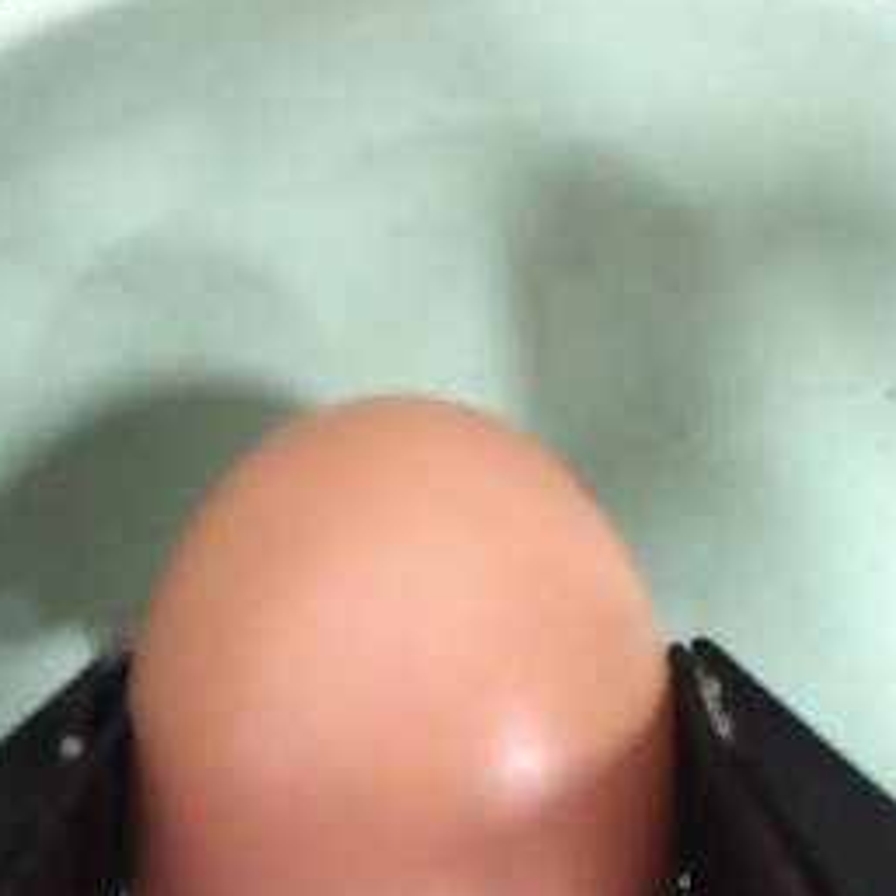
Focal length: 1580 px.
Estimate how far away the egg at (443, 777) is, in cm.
11.5
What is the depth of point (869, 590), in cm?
14.4
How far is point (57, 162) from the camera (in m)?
0.112
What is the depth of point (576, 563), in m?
0.115
